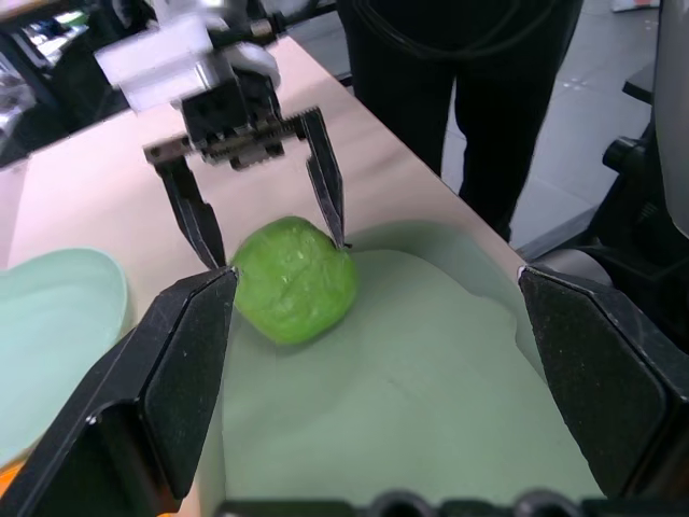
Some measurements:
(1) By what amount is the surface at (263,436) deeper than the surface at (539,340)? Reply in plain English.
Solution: The depth of the surface at (263,436) minus the depth of the surface at (539,340) comes out to 0.138 m.
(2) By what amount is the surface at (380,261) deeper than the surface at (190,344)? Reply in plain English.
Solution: The depth of the surface at (380,261) minus the depth of the surface at (190,344) comes out to 0.219 m.
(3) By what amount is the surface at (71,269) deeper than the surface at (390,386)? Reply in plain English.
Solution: The depth of the surface at (71,269) minus the depth of the surface at (390,386) comes out to 0.130 m.
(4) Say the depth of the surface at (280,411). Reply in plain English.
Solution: The scene depth at the surface at (280,411) is 0.239 m.
